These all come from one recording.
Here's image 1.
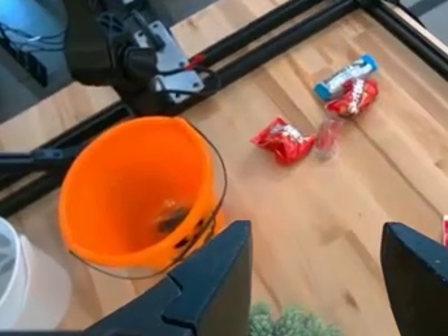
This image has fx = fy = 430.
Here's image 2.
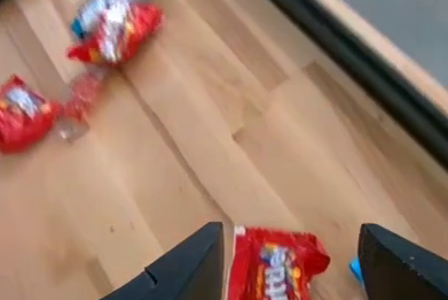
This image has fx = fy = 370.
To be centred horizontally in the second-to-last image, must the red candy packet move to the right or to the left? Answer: Left.
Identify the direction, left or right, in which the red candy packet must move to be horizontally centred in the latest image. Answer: Right.
